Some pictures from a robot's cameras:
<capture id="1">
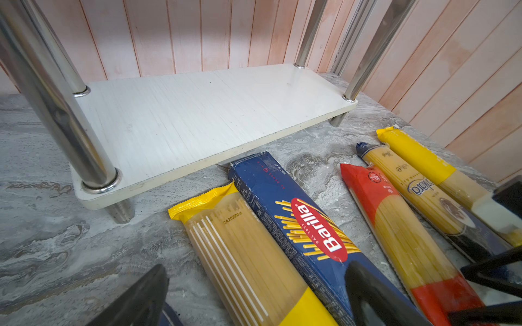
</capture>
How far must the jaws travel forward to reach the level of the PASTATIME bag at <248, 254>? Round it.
about 3 inches

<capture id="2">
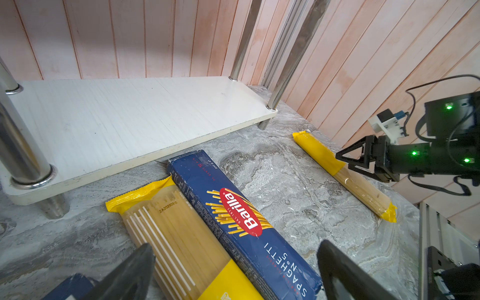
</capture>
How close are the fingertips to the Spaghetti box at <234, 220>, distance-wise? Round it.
about 6 inches

